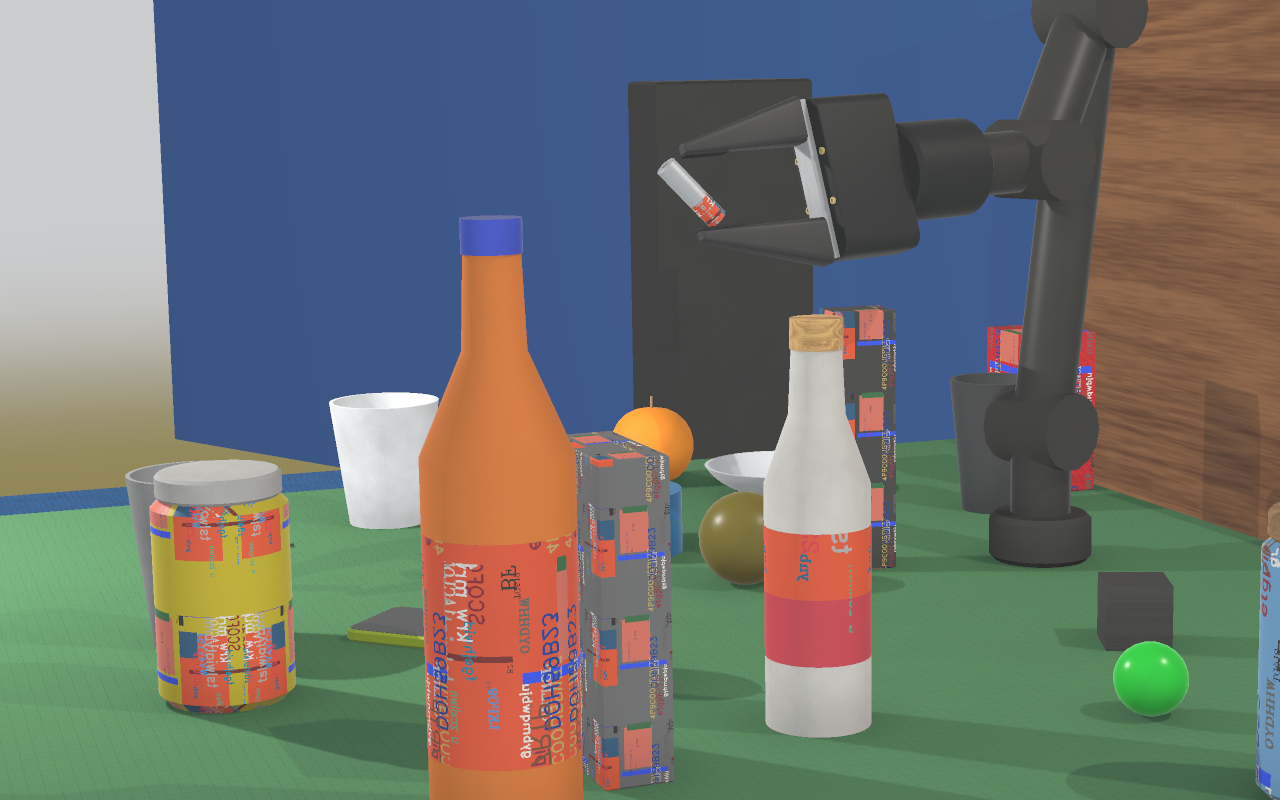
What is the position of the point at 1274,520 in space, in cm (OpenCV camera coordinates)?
(31.3, 5.9, 110.5)

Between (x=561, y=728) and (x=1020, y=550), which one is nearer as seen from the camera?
(x=561, y=728)

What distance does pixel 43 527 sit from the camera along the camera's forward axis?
1.85 m

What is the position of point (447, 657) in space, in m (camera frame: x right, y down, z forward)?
(-0.092, 0.123, 1.068)

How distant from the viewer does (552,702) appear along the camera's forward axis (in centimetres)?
107.2

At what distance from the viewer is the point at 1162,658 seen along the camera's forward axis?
1255 mm

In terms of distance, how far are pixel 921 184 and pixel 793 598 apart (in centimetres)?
38.1

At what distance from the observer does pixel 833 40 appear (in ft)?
15.57

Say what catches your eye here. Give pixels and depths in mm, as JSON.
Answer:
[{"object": "ball", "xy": [1151, 678], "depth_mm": 1251}, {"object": "battery", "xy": [691, 192], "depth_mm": 1425}]

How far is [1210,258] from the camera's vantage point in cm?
199.9

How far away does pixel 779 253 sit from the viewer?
1.46 m

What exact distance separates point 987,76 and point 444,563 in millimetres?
3599

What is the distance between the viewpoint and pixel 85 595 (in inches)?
63.27

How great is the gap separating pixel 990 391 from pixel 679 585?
1.159 ft

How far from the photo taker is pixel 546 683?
1068 mm

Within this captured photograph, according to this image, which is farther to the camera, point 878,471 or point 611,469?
point 878,471

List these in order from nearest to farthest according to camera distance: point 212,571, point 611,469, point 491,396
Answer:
point 491,396
point 611,469
point 212,571

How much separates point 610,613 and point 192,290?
17.814 ft
